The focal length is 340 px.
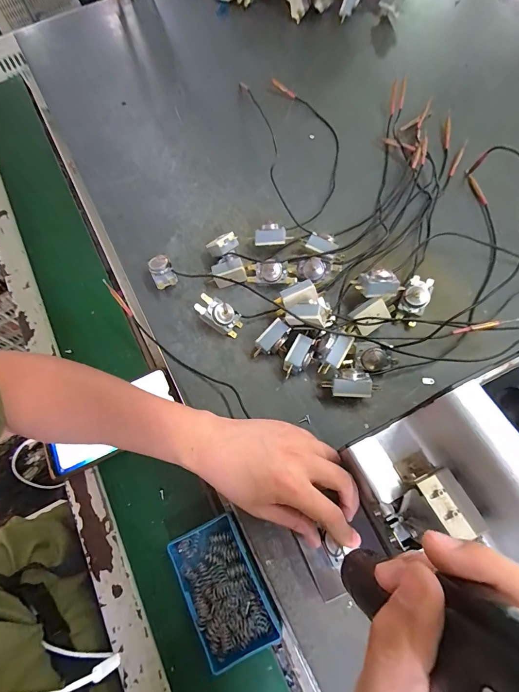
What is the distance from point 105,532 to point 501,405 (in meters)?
0.410

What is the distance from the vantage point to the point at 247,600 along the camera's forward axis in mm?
311

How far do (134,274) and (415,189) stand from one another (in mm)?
383

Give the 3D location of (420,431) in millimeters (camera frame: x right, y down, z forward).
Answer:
(127, 69, 279)

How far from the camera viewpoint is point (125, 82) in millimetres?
830

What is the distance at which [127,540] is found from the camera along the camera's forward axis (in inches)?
13.85

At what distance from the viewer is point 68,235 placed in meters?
0.510

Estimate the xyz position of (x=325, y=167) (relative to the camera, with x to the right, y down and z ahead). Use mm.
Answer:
(93, -255, 510)

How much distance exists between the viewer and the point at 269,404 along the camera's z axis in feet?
1.242

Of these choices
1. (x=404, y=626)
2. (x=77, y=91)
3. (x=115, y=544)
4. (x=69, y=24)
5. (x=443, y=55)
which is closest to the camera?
(x=404, y=626)

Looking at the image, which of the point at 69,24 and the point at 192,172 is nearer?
the point at 192,172

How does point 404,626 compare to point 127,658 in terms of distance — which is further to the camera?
point 127,658

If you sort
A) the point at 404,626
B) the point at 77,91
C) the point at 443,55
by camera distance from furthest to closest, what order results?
1. the point at 77,91
2. the point at 443,55
3. the point at 404,626

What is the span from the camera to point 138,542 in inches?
13.84

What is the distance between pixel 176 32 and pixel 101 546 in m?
0.980

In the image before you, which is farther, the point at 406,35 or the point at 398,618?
the point at 406,35

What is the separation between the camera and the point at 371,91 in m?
0.610

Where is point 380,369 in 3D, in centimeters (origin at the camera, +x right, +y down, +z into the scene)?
(12.7, 2.6, 37.3)

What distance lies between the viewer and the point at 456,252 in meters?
0.447

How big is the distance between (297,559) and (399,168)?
50.2cm

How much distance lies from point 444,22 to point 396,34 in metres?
0.091

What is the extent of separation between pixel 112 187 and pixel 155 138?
4.38 inches

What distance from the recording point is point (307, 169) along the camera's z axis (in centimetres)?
51.0
